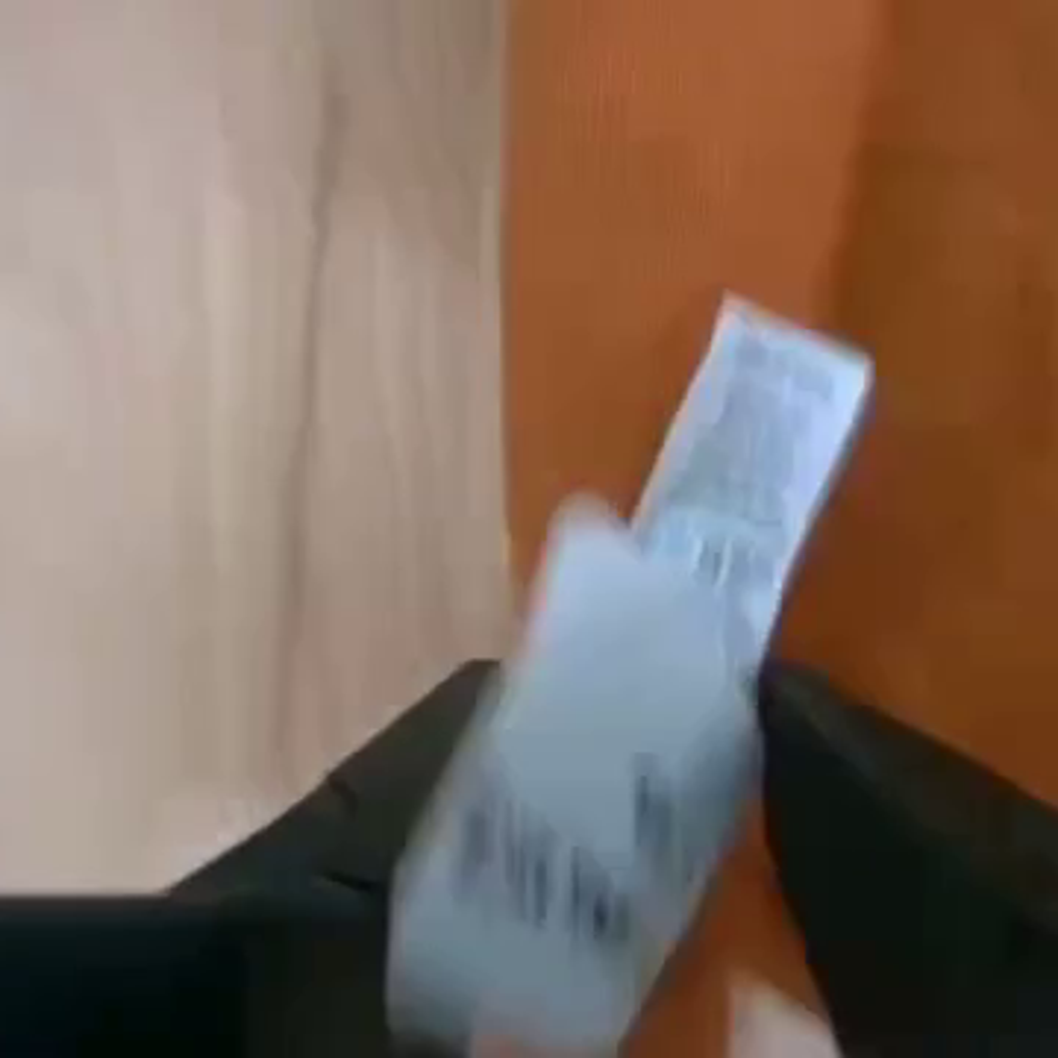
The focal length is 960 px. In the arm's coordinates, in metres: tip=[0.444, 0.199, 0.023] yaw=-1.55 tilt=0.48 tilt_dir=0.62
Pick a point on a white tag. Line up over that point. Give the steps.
White tag: at (739, 486)
Where the gripper would land: (642, 693)
Error right in the image ≈ 0.011 m
Error up in the image ≈ 0.023 m
Image right, in the arm's axes = (cos(yaw), sin(yaw)) = (cos(-1.55), sin(-1.55)) = (0.021, -1.000)
Image up, in the arm's axes = (-sin(yaw), cos(yaw)) = (1.000, 0.021)
Move = error right * image right + error up * image up = 0.011 * (0.021, -1.000) + 0.023 * (1.000, 0.021) = (0.023, -0.011) m
New position = tip + move = (0.444, 0.199) + (0.023, -0.011) = (0.467, 0.188) m
Distance to move = sqrt(0.023^2 + (-0.011)^2) = 0.025 m
Lined up already (within 0.02 m)? 0.025 >= 0.02, so no
